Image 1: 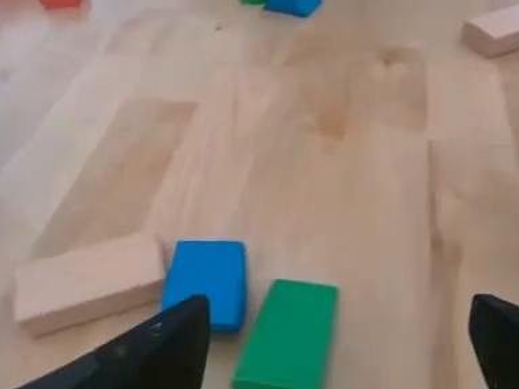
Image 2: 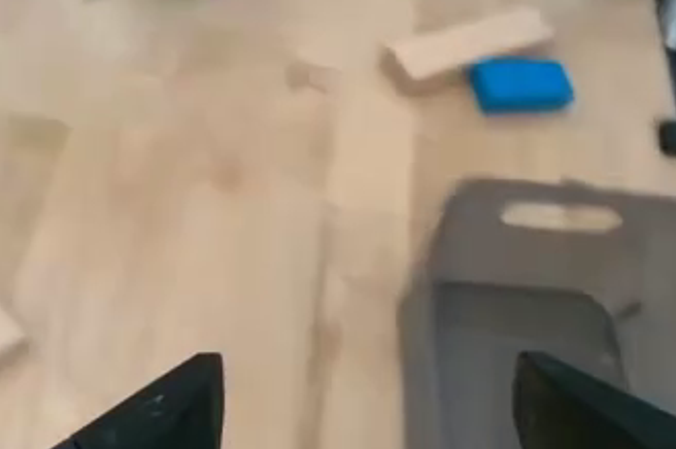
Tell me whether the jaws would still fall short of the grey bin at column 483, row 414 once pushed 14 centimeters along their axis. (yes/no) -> yes
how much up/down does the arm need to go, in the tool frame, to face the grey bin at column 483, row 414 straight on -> The grey bin at column 483, row 414 is 11.7 centimeters down.
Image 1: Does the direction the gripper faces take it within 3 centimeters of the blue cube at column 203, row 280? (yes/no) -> no
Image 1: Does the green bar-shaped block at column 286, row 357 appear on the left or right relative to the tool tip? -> Should be left.
